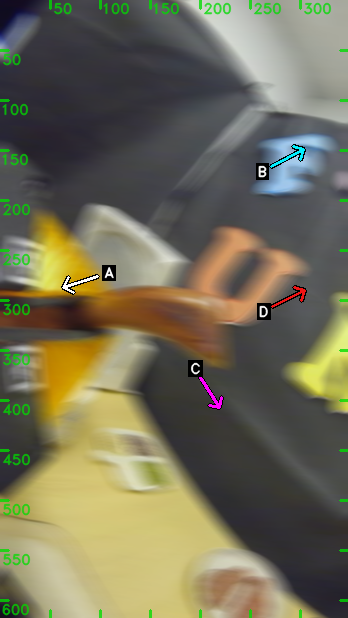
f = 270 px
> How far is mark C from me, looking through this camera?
Maybe 25.6 in.
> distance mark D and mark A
Straight line: 26.5 in.
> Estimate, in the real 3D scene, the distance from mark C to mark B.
36.5 in or so.
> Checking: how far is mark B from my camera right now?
Approximately 28.0 in.
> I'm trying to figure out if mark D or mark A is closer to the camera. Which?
Mark A is nearer.
